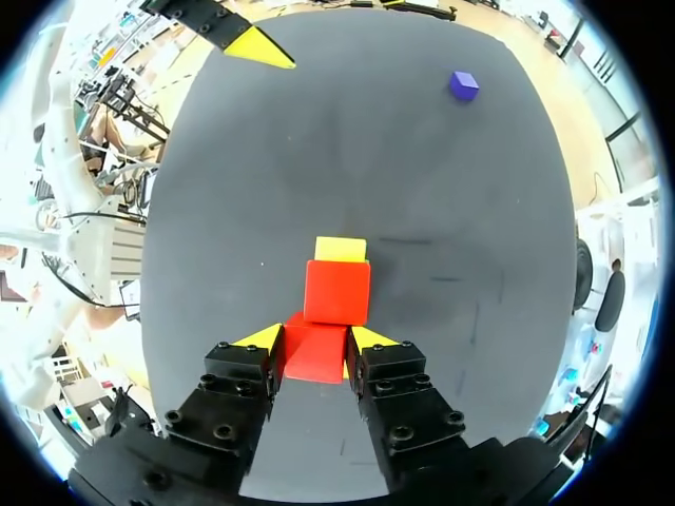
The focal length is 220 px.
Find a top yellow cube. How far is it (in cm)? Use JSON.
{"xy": [331, 248], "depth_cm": 13.4}
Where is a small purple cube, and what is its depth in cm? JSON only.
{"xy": [462, 83], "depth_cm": 18.6}
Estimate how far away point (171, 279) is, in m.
0.252
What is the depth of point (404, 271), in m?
0.210
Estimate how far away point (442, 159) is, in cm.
21.3
